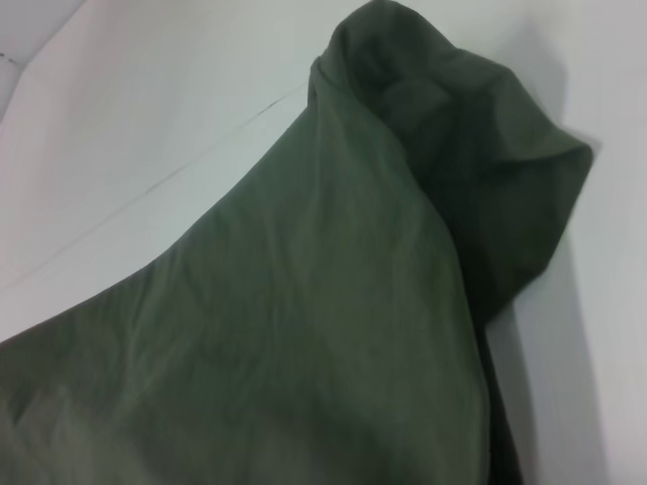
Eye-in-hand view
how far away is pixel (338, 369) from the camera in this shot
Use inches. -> roughly 11.0 in
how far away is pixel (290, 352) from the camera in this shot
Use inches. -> roughly 12.1 in
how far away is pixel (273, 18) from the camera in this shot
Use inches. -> roughly 20.1 in
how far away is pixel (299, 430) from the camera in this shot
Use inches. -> roughly 10.9 in
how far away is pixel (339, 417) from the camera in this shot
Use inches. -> roughly 10.5 in
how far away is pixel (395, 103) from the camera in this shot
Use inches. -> roughly 11.1 in
